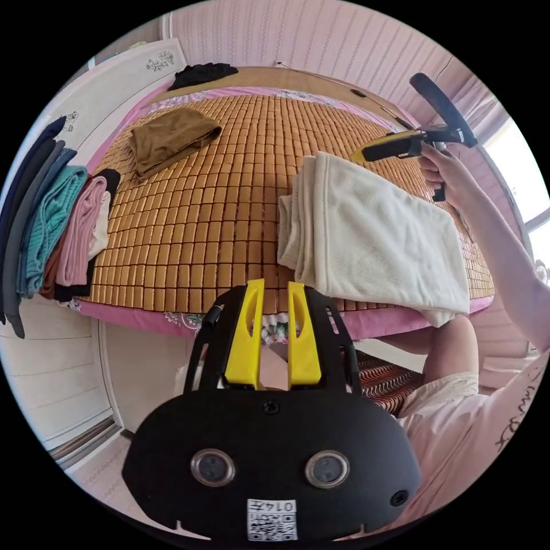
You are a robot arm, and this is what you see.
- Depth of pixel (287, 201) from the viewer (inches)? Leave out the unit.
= 11.4
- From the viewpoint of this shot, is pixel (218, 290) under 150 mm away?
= no
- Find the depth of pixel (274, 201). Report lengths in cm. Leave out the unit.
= 31.5
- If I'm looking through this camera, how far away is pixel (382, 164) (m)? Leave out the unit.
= 0.414
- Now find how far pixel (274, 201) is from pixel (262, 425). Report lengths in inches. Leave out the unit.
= 13.7
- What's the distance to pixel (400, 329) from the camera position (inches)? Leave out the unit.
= 13.1
